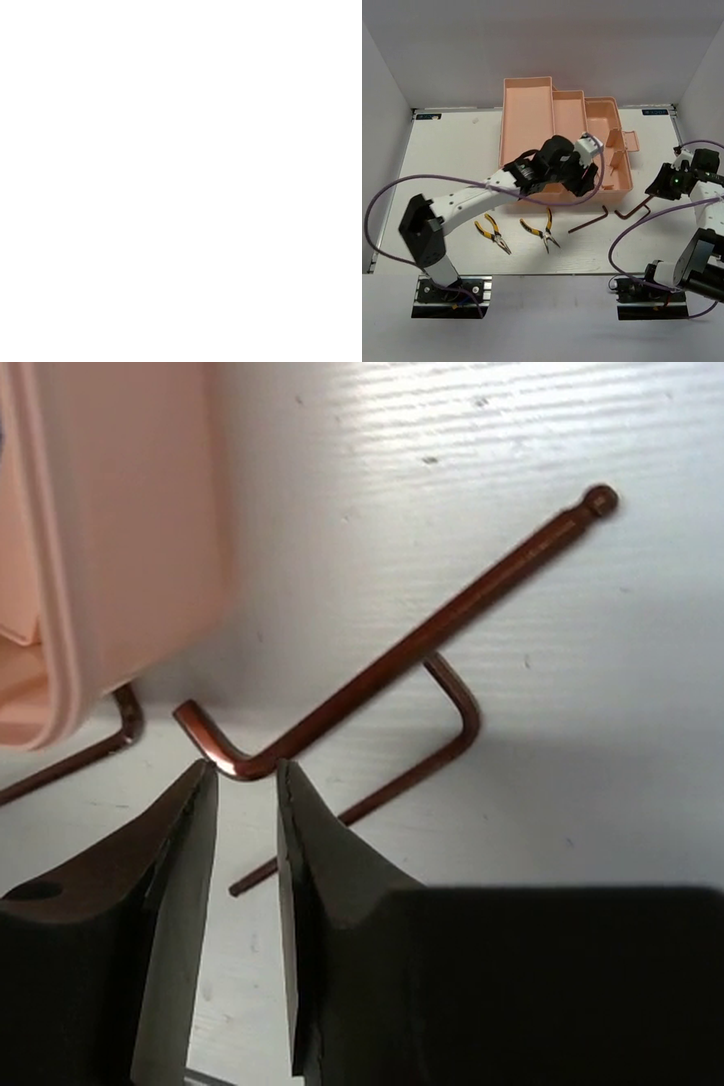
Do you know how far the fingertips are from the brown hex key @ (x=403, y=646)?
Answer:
About 10.0 centimeters.
